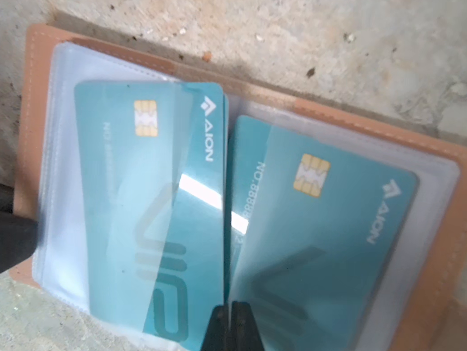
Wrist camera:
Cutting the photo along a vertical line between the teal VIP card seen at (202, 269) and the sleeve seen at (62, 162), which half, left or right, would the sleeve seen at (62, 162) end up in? Left
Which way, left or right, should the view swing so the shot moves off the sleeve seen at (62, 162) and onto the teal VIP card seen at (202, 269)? Right
